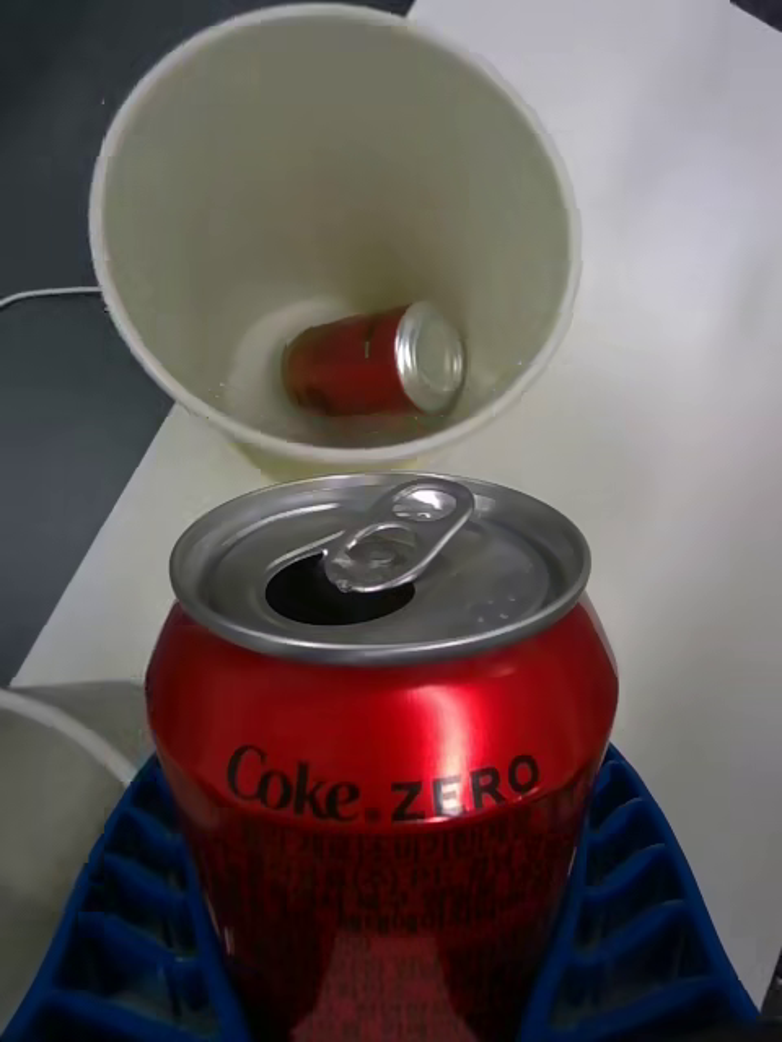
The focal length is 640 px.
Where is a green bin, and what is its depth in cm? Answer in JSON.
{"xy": [181, 230], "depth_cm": 34.0}
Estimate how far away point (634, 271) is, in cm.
56.0
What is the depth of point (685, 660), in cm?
51.6
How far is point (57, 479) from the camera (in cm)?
122.2
